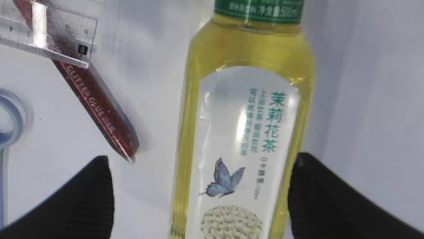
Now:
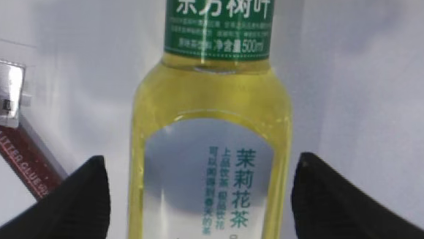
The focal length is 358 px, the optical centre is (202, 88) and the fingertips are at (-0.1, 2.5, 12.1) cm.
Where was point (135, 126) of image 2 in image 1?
[190, 70]
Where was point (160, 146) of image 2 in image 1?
[210, 86]
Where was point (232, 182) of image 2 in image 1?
[266, 117]
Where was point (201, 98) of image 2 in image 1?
[244, 51]
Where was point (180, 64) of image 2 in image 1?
[228, 23]
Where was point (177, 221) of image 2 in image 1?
[221, 144]
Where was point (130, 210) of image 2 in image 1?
[182, 131]
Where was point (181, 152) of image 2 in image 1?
[227, 91]
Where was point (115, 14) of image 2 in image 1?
out of view
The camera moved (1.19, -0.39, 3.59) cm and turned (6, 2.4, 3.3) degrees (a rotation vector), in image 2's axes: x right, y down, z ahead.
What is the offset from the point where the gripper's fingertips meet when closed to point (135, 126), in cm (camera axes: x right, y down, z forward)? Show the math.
In image 1: (190, 70)
Lens distortion: small
With the camera's turn undone = (190, 70) rotated by (-6, -2.4, -3.3) degrees = (175, 109)
Disparity in x = 175 − 135 = 40 px
Pixels from centre = 175 − 202 = -27 px
Depth = (focal length × move right − pixels from centre × move ahead) ÷ disparity = (358 × 1.19 − (-27) × 3.59) ÷ 40 = (426.02 − (-96.93)) ÷ 40 = 522.95 ÷ 40 = 13.1 cm
Right of the camera = (x − centre x) × depth ÷ focal length = (135 − 202) × 13.1 ÷ 358 = -2.5 cm
Down from the camera = (y − centre y) × depth ÷ focal length = (126 − 88) × 13.1 ÷ 358 = 1.4 cm
From the fingertips = (right, down, depth) − fingertips = (-2.5, 1.4, 13.1) − (-0.1, 2.5, 12.1) = (-2.4, -1.1, 1.0) cm
Would the fingertips close on that exact spot? maybe
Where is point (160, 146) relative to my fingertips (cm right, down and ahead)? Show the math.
In image 1: (210, 86)
Lens distortion: small
With the camera's turn undone = (210, 86) rotated by (-6, -2.4, -3.3) degrees = (196, 124)
Disparity in x = 196 − 160 = 36 px
Pixels from centre = 196 − 202 = -6 px
Depth = (focal length × move right − pixels from centre × move ahead) ÷ disparity = (358 × 1.19 − (-6) × 3.59) ÷ 36 = (426.02 − (-21.54)) ÷ 36 = 447.56 ÷ 36 = 12.4 cm
Right of the camera = (x − centre x) × depth ÷ focal length = (160 − 202) × 12.4 ÷ 358 = -1.5 cm
Down from the camera = (y − centre y) × depth ÷ focal length = (146 − 88) × 12.4 ÷ 358 = 2.0 cm
From the fingertips = (right, down, depth) − fingertips = (-1.5, 2.0, 12.4) − (-0.1, 2.5, 12.1) = (-1.4, -0.5, 0.3) cm
Would the fingertips close on that exact spot? maybe
